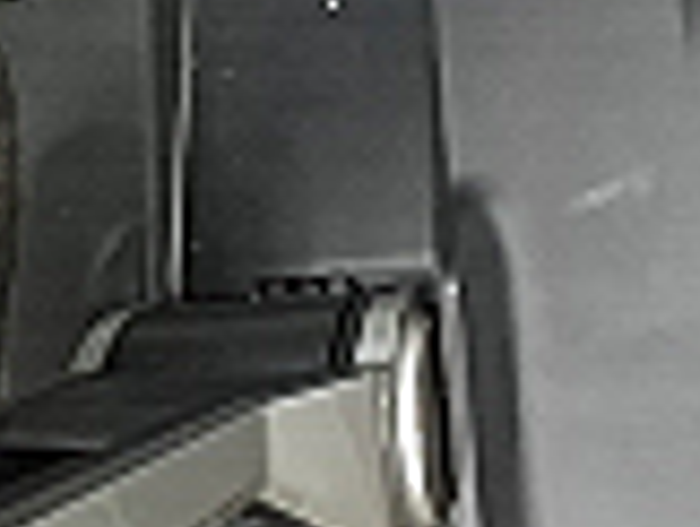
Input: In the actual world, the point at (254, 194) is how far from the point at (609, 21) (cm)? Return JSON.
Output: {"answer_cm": 23.6}
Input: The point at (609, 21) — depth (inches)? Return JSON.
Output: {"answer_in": 16.3}
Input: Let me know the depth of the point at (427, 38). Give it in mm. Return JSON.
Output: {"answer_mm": 465}
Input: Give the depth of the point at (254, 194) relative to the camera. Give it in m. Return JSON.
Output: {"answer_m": 0.505}
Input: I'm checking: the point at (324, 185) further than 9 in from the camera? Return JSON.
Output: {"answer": true}
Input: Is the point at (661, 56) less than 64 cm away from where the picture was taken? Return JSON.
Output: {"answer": true}
